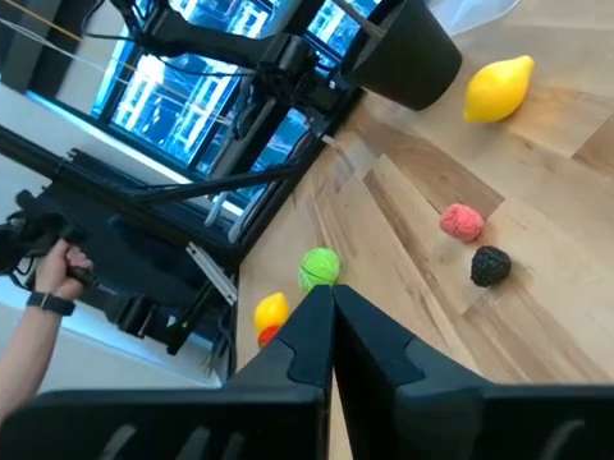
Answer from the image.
Which is smaller in real life, the lemon @ (499, 83) or the small dark ball @ (490, 267)?
The small dark ball

Does the small dark ball @ (490, 267) have to shift right or left so it's in the horizontal middle of the photo?
Left

If the robot picked up the black plant pot @ (403, 64), which horizontal direction would it need to carry it to reach the lemon @ (499, 83)?
Right

